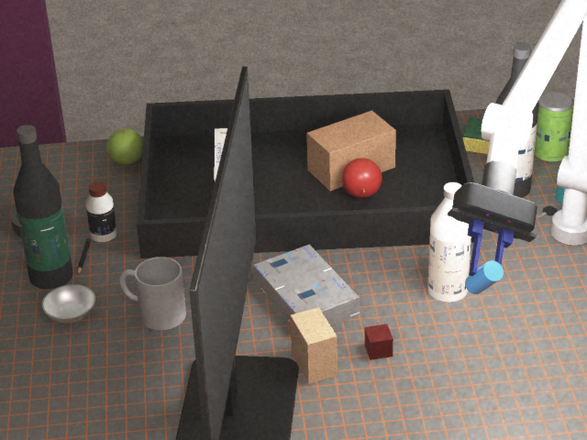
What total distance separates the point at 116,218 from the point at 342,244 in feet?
1.399

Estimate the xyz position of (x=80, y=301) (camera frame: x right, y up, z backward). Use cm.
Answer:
(-36.0, -13.7, -225.4)

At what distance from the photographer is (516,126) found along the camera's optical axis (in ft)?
6.373

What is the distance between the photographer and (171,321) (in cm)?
219.4

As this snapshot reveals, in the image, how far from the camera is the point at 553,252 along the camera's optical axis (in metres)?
2.338

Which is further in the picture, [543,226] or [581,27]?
[581,27]

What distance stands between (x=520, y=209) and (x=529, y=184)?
1.917ft

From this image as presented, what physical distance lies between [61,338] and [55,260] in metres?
0.147

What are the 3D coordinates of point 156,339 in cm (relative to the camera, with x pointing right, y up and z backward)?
(-22.4, -19.6, -218.1)

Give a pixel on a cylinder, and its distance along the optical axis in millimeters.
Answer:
(484, 278), 1846 millimeters

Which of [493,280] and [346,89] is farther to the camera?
[346,89]

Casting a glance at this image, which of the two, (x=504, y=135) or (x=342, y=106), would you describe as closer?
(x=504, y=135)

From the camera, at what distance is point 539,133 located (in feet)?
8.320

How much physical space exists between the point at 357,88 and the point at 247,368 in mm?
2161

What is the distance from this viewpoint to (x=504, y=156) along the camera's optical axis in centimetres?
193.1

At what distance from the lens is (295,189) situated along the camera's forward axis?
8.224 feet

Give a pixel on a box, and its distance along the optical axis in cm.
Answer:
(349, 147), 246.5 cm

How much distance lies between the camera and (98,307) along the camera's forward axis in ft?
7.383

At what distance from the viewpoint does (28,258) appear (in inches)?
89.22
